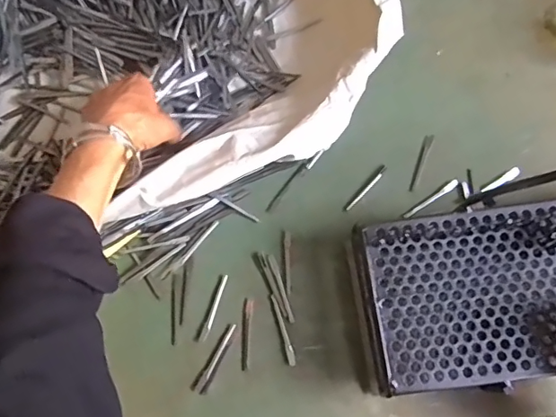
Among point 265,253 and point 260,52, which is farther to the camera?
point 260,52

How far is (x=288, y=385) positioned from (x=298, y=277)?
10.0 cm

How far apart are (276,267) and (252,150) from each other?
4.62 inches

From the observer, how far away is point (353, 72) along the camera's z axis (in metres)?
0.486

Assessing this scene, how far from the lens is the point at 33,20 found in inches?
22.70

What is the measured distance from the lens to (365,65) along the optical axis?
487 millimetres

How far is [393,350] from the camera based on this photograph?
41.0 centimetres

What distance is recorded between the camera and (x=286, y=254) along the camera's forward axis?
1.637 feet

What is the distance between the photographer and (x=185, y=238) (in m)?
0.510

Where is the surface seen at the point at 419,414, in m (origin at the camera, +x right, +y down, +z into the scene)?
(0.128, 0.187, 0.457)

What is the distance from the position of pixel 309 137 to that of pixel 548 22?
348mm

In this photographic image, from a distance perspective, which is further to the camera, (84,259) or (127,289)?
(127,289)

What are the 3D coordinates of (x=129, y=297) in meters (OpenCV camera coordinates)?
(-0.145, 0.087, 0.493)

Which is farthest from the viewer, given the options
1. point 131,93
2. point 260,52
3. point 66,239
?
point 260,52

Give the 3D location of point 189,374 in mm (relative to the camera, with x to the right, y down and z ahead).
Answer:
(-83, 155, 472)

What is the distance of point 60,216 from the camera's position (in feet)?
1.032

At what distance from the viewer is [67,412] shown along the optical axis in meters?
0.253

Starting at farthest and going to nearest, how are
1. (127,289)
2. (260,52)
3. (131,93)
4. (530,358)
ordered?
(260,52) → (127,289) → (131,93) → (530,358)

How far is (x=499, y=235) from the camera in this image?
17.22 inches

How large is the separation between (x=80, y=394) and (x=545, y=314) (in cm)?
36.0

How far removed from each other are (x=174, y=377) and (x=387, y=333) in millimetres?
202

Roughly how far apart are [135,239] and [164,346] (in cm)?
11.0

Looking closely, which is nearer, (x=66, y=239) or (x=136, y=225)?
(x=66, y=239)
